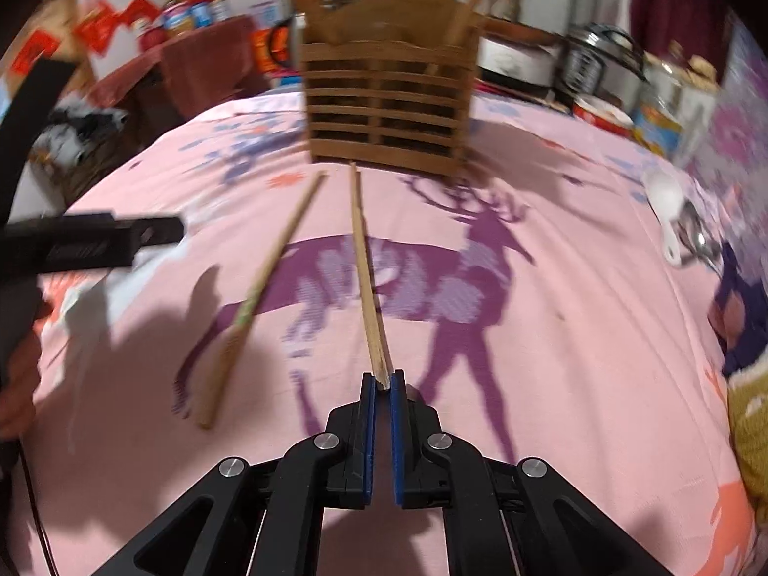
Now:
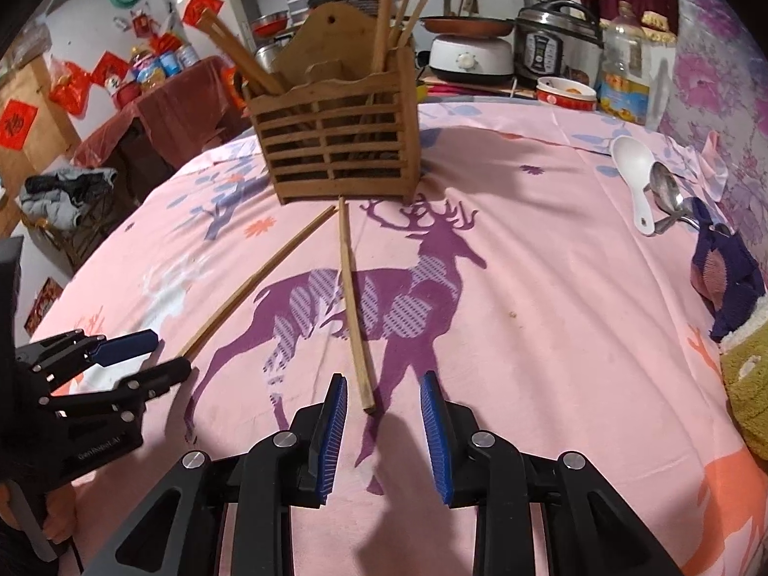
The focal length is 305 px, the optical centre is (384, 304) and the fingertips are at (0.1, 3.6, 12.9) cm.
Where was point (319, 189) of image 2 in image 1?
[357, 153]
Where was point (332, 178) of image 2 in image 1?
[375, 144]
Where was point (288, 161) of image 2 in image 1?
[330, 117]
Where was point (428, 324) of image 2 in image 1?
[479, 312]
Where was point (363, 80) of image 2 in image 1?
[435, 49]
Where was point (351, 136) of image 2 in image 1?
[405, 103]
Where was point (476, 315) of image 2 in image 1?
[527, 311]
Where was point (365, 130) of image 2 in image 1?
[422, 101]
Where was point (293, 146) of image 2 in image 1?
[339, 102]
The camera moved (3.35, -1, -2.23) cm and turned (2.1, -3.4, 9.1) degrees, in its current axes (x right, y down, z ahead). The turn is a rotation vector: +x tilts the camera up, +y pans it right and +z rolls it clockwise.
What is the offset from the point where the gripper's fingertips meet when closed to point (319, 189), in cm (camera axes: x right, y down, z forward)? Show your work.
Match in image 1: (357, 153)
Lens distortion: small
Corrected for the turn = (357, 153) rotated by (-2.1, 3.4, -9.1) degrees = (353, 172)
Parallax in x = 353 - 319 = 34 px
Pixels from centre = 353 - 384 = -31 px
Depth = (focal length * move right - pixels from centre * move ahead) / parallax = (305 * 3.35 - (-31) * (-2.23)) / 34 = (1021.75 - 69.13) / 34 = 952.62 / 34 = 28.0 cm
Right of the camera: about -6.4 cm
Down from the camera: about -11.3 cm
Offset = (right, down, depth) - fingertips = (-6.4, -11.3, 28.0) - (0.1, 3.6, 12.9) = (-6.5, -14.9, 15.1) cm
Would closing now pinch that exact spot? no
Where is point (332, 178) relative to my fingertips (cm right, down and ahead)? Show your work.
Match in image 1: (375, 144)
Lens distortion: large, but it mostly cancels out here
Corrected for the turn = (375, 144) rotated by (-2.1, 3.4, -9.1) degrees = (369, 160)
Parallax in x = 369 - 332 = 37 px
Pixels from centre = 369 - 384 = -15 px
Depth = (focal length * move right - pixels from centre * move ahead) / parallax = (305 * 3.35 - (-15) * (-2.23)) / 37 = (1021.75 - 33.45) / 37 = 988.3 / 37 = 26.7 cm
Right of the camera: about -4.8 cm
Down from the camera: about -11.8 cm
Offset = (right, down, depth) - fingertips = (-4.8, -11.8, 26.7) - (0.1, 3.6, 12.9) = (-4.9, -15.4, 13.8) cm
Would closing now pinch that exact spot? no
